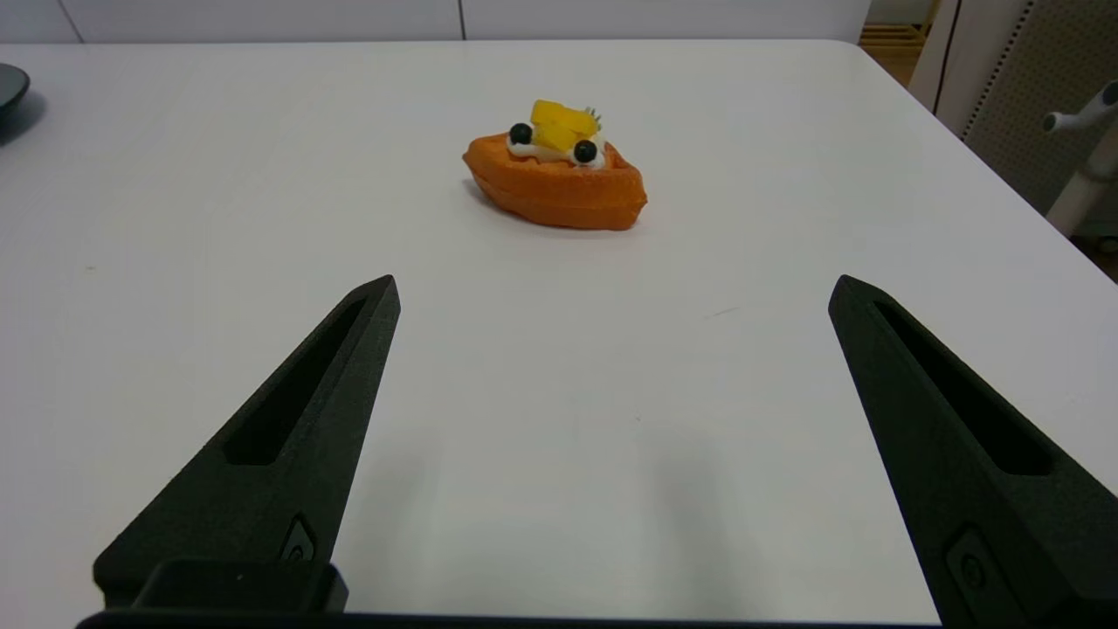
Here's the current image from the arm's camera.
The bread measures 7 cm across.
